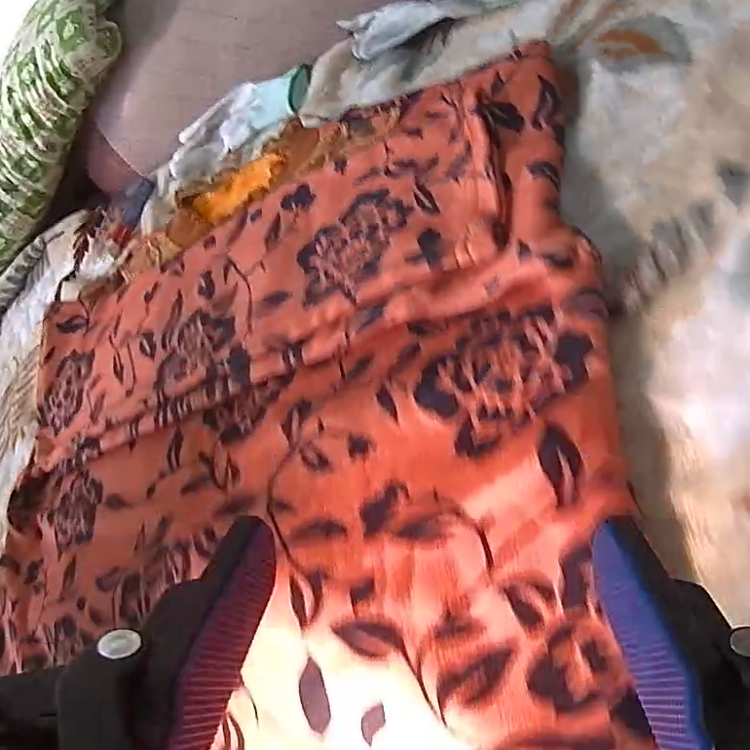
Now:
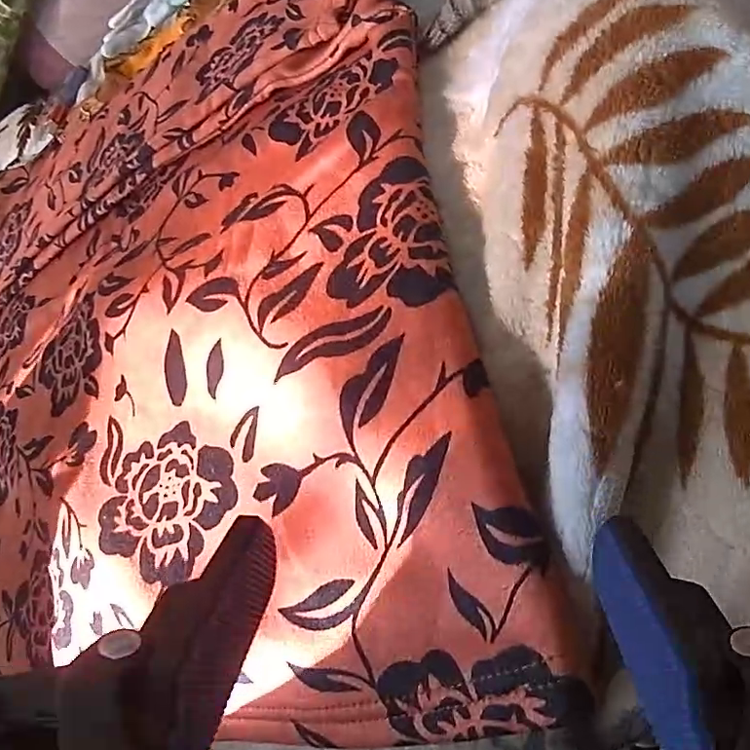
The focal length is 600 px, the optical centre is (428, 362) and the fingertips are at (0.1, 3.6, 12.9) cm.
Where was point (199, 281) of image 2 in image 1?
[344, 608]
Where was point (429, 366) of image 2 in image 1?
out of view
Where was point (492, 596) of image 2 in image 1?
out of view
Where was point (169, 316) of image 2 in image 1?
[304, 633]
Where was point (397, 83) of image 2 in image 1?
[595, 378]
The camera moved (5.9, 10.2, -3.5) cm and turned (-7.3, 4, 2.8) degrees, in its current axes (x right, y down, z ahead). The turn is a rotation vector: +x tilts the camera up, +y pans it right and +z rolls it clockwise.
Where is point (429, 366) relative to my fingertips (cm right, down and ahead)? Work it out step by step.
In image 1: out of view, so can't triangulate
Estimated depth ≈ 17.9 cm
Right of the camera = (x - centre x) × depth / focal length = (429 - 428) × 17.9 / 600 = 0.0 cm
Down from the camera = (y - centre y) × depth / focal length = (366 - 362) × 17.9 / 600 = 0.1 cm
Offset = (right, down, depth) - fingertips = (0.0, 0.1, 17.9) - (0.1, 3.6, 12.9) = (-0.1, -3.5, 5.0) cm
Between the fingers? no
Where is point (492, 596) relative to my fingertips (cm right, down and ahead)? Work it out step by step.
In image 1: out of view, so can't triangulate
Estimated depth ≈ 15.0 cm
Right of the camera ≈ 1.7 cm
Down from the camera ≈ 6.2 cm
Offset = (right, down, depth) - fingertips = (1.7, 6.2, 15.0) - (0.1, 3.6, 12.9) = (1.6, 2.6, 2.1) cm
Between the fingers? no
